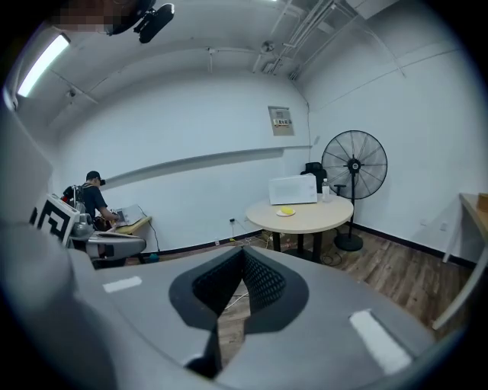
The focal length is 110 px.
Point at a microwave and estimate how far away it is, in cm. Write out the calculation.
Pixel: (290, 190)
Endpoints: (269, 191), (316, 188)
Span in pixels = √((316 - 269)² + (191 - 188)²) = 47 px
Actual span ≈ 44.3 cm
Distance = focal length × actual span / span in pixels = 110 × 44.3 / 47 = 103.7 cm
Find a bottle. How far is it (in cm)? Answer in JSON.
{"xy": [325, 190], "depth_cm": 88.5}
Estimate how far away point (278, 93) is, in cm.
174.0
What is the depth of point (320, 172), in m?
1.871
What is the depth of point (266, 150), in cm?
193.2
